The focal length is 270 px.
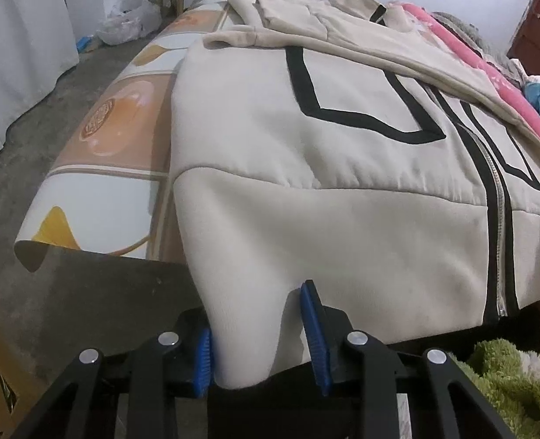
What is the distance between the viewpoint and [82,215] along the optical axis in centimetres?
11.6

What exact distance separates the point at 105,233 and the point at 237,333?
0.260ft

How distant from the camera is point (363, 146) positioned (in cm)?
15.7

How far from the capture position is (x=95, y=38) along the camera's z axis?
1.196 meters

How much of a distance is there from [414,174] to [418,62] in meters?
0.200

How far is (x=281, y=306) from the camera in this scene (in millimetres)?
111

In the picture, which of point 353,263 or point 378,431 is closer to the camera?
point 378,431

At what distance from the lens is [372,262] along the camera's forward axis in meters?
0.128

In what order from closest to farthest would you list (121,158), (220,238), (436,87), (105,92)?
(220,238) < (121,158) < (105,92) < (436,87)

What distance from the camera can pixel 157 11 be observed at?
4.085 feet

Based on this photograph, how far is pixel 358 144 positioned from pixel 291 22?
0.615 feet

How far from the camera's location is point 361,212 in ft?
0.440

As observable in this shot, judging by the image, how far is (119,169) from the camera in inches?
5.19

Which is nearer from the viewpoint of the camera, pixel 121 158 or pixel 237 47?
pixel 121 158

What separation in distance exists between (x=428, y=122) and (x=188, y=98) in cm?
18.9

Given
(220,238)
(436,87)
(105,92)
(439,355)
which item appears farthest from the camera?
(436,87)

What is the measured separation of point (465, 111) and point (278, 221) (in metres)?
0.306

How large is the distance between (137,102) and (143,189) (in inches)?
3.19

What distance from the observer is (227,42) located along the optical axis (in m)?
0.217

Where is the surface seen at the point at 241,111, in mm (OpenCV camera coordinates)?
(-18, -66, 156)

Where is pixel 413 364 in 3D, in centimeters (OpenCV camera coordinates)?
(4.4, 4.4, 6.5)

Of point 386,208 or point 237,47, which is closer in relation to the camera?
point 386,208

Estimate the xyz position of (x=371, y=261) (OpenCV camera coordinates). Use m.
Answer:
(0.051, 0.021, 0.129)
